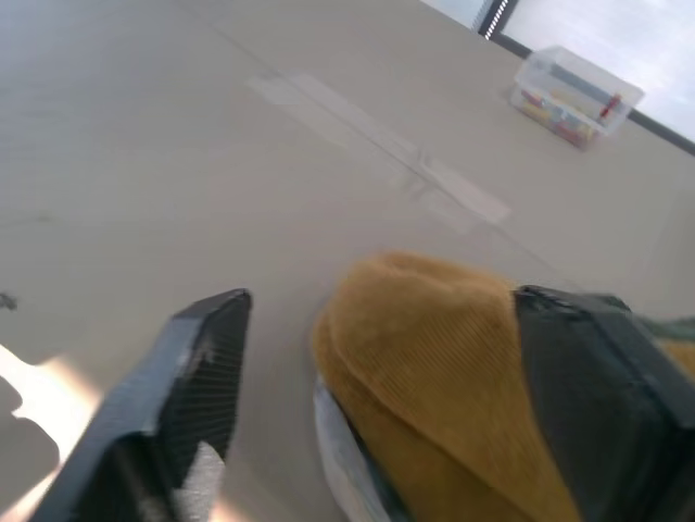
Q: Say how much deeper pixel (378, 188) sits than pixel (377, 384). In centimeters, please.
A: around 13.7 cm
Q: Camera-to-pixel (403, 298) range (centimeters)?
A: around 12.8 cm
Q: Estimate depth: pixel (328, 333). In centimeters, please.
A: around 13.3 cm
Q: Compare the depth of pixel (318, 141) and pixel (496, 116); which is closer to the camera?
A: pixel (318, 141)
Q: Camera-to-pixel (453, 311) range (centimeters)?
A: around 12.0 cm
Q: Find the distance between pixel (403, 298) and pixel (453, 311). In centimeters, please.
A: around 1.5 cm
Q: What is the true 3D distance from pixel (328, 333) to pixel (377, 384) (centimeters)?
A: around 2.3 cm
